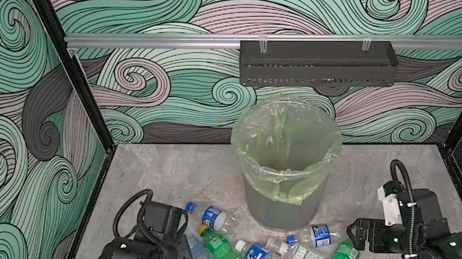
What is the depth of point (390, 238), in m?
0.70
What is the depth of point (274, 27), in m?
0.96
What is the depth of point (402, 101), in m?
1.14
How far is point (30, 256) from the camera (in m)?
0.87
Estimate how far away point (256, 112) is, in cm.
93.3
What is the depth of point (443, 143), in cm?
126.5
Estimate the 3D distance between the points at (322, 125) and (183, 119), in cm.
50.9
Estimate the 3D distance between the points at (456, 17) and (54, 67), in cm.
107.6
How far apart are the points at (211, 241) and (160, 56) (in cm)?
54.4
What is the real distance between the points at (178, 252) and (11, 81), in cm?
53.7
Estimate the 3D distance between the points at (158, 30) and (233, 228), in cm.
57.9
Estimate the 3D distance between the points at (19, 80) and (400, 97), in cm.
103.7
